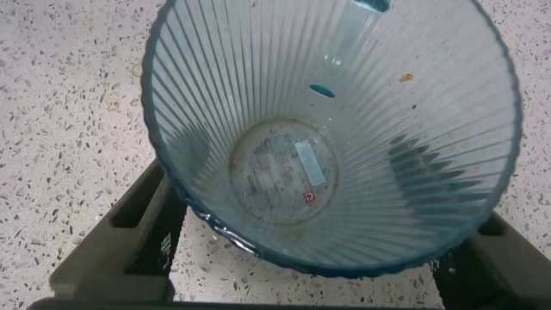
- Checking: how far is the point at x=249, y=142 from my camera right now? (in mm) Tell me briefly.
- The camera sees the point at x=249, y=142 at a depth of 158 mm.
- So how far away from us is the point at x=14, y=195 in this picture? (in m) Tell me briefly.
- The distance between the lens and the point at x=14, y=195 is 0.148 m.
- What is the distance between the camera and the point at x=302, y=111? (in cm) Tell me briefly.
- The point at x=302, y=111 sits 15.9 cm from the camera.
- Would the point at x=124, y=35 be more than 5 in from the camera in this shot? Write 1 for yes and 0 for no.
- 1
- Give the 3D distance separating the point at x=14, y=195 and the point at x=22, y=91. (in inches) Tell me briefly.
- The estimated distance from the point at x=22, y=91 to the point at x=14, y=195 is 2.4 in.
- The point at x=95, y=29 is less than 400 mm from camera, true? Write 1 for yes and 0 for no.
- 1
